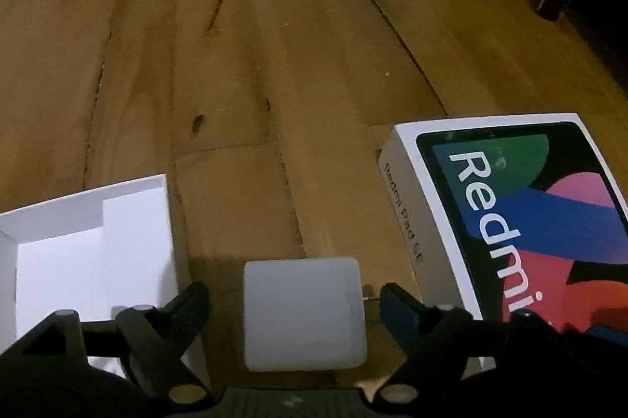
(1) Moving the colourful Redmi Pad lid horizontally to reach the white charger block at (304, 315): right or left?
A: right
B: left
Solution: B
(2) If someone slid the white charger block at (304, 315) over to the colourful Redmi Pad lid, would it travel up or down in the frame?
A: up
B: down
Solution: A
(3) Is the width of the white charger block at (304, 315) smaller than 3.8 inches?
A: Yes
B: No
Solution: A
